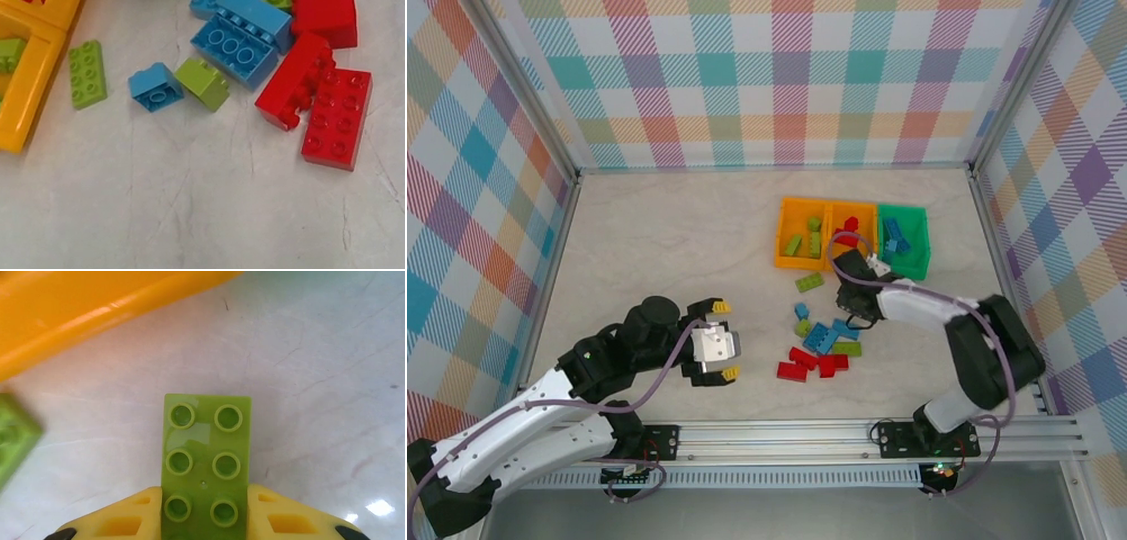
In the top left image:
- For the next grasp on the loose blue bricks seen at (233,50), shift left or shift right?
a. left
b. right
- b
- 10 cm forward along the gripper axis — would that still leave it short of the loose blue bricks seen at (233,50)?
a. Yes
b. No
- a
